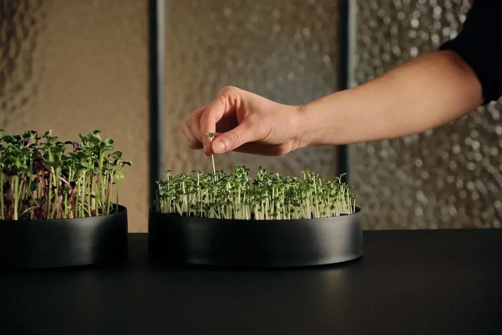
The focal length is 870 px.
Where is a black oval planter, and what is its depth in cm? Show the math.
Position in the image: (255, 240)
Edge pixels: (148, 239), (362, 242)
Apparent span = sqrt((362 - 148)^2 + (242 - 239)^2) = 214 px
Real span: about 28.0 cm
Distance from the camera = focal length * real span / apparent span = 870 * 28.0 / 214 = 113.8 cm
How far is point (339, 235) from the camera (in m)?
1.167
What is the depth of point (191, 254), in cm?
114.8
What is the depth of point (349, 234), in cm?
118.5
